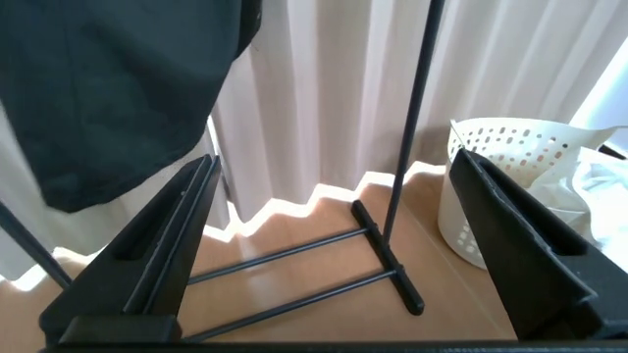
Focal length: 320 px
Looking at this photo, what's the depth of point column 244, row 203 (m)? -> 1.007 m
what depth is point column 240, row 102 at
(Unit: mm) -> 797 mm
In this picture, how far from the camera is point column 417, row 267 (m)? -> 0.958 m
